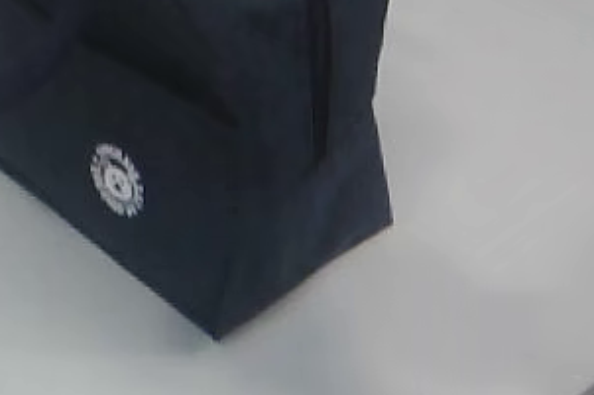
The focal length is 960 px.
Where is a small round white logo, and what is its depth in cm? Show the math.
Position in the image: (117, 179)
Edges: (100, 146), (135, 215)
Apparent span = sqrt((135 - 100)**2 + (215 - 146)**2) = 77 px
Real span ~ 3.4 cm
Distance from the camera = focal length * real span / apparent span = 960 * 3.4 / 77 = 42.4 cm
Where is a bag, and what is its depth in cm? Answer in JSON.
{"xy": [166, 61], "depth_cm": 36.8}
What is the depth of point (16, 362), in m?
0.459
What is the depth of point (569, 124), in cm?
52.8
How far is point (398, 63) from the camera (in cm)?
56.6
